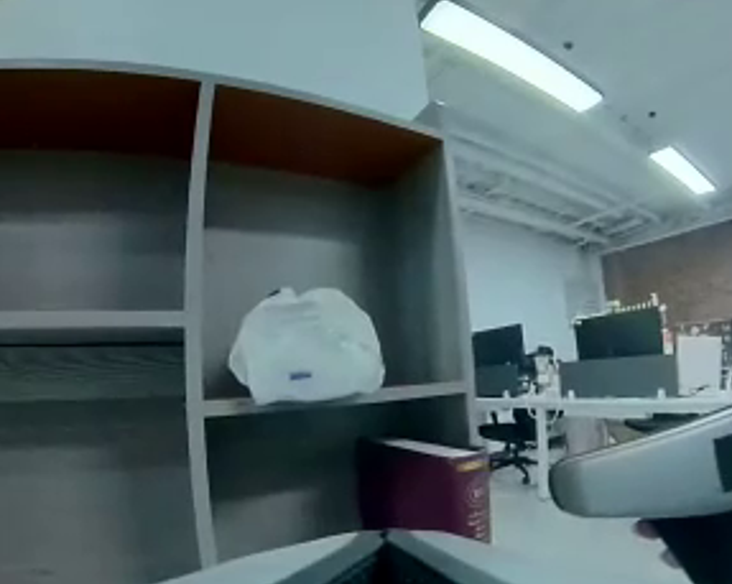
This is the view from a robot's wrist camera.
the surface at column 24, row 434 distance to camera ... 28.1 cm.
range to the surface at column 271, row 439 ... 38.4 cm.
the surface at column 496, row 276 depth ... 330.0 cm.
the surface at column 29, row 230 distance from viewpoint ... 32.6 cm.
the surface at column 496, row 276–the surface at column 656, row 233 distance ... 189.2 cm.
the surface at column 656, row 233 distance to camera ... 341.5 cm.
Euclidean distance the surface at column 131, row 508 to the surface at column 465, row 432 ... 34.9 cm.
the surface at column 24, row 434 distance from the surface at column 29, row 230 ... 20.6 cm.
